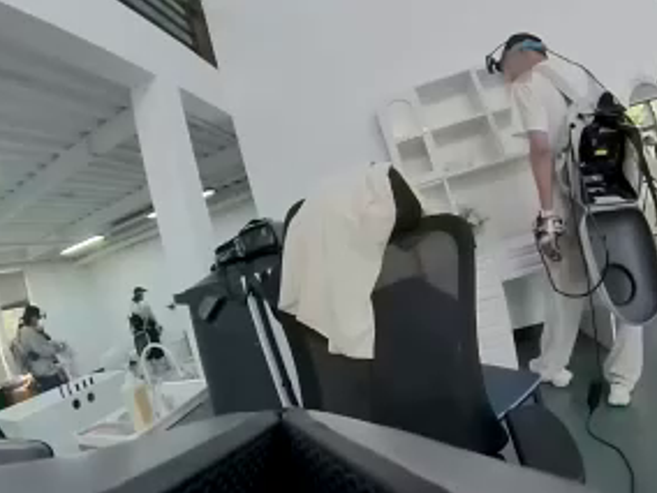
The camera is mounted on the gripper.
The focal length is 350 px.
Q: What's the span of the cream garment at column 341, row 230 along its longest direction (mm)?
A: ~397 mm.
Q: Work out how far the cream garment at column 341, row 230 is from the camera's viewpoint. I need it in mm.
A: ~807 mm.
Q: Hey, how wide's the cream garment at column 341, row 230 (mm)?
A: ~236 mm.
